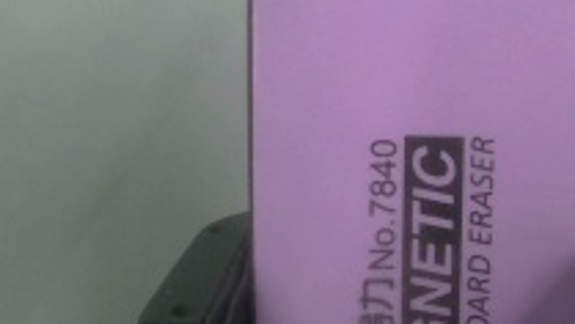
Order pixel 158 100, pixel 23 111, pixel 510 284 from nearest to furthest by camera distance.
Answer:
pixel 510 284
pixel 23 111
pixel 158 100

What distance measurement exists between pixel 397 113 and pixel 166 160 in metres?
0.078

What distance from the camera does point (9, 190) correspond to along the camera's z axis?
11.8 cm

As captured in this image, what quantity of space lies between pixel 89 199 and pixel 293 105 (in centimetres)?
6.6

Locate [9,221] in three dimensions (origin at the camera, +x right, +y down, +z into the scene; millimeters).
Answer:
(-53, 12, 119)

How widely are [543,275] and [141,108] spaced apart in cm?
9.5

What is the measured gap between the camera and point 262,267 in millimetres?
82

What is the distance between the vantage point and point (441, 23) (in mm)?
83

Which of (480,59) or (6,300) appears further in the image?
(6,300)

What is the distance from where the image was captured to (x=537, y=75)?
8.2 centimetres

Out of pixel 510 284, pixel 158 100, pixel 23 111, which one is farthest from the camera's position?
pixel 158 100

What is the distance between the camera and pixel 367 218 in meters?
0.082

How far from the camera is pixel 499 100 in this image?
0.270 ft

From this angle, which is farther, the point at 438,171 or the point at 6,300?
the point at 6,300

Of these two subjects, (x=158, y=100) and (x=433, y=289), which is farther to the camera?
(x=158, y=100)

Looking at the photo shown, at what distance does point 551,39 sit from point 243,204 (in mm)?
105

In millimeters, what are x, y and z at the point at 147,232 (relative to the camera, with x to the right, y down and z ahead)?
(-33, 17, 145)

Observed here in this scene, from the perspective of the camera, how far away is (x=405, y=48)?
8.3 centimetres

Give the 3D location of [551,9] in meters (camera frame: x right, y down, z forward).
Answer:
(0.037, -0.022, 0.083)

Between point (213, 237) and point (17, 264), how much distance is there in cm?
5.2

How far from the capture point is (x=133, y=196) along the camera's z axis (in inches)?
5.53

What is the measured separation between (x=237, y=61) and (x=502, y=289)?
10.1 cm

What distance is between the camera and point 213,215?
0.161 meters
